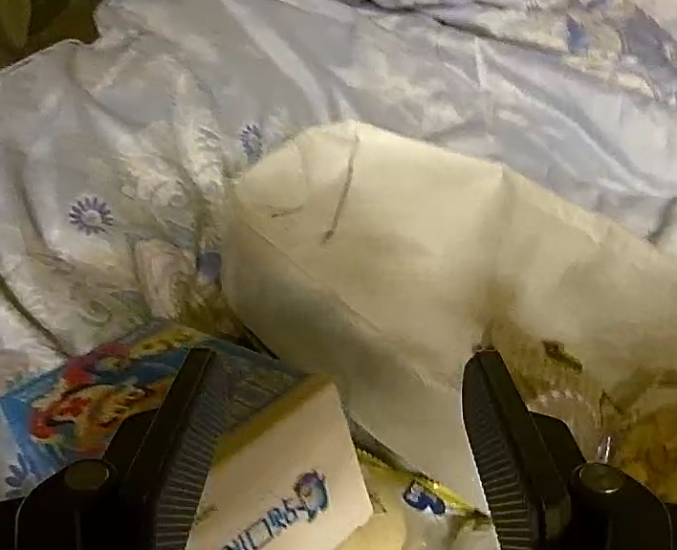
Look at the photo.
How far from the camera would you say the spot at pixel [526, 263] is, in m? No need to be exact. 0.35 m.
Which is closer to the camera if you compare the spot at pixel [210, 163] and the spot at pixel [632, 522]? The spot at pixel [632, 522].
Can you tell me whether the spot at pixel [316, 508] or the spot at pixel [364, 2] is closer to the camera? The spot at pixel [316, 508].
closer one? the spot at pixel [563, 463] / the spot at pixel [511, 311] The spot at pixel [563, 463].
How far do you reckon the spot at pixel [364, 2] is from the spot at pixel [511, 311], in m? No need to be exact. 0.37 m.
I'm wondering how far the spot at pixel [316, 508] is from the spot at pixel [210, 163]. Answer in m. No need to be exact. 0.26 m.
